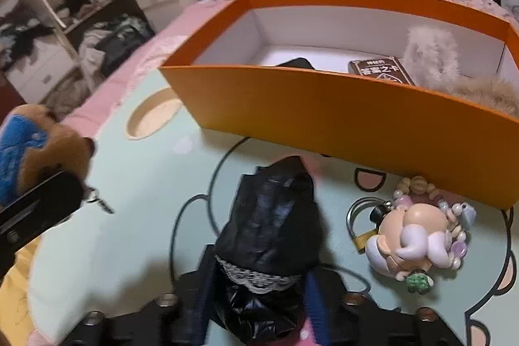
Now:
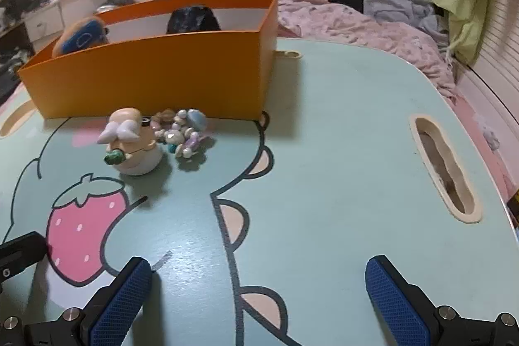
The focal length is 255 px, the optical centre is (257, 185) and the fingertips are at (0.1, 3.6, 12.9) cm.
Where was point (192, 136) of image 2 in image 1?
[459, 237]
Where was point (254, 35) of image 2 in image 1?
out of view
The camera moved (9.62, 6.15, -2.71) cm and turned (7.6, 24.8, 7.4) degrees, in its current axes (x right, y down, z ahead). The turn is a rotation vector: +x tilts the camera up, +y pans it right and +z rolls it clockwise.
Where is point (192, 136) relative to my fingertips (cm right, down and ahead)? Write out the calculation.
Same point in image 1: (459, 237)
Lens distortion: too large to triangulate
Estimated depth ≈ 15.2 cm
Right of the camera ≈ -4.1 cm
Down from the camera ≈ -3.0 cm
Offset = (right, down, depth) − fingertips = (-4.1, -3.0, 15.2) − (0.1, 3.6, 12.9) = (-4.2, -6.6, 2.3) cm
Would the fingertips close on that exact spot? no
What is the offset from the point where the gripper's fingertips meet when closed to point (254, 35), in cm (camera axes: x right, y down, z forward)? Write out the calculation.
Same point in image 1: out of view, so can't triangulate
Estimated depth ≈ 12.4 cm
Right of the camera ≈ -0.2 cm
Down from the camera ≈ -8.3 cm
Offset = (right, down, depth) − fingertips = (-0.2, -8.3, 12.4) − (0.1, 3.6, 12.9) = (-0.3, -11.9, -0.5) cm
Would the fingertips close on that exact spot? no
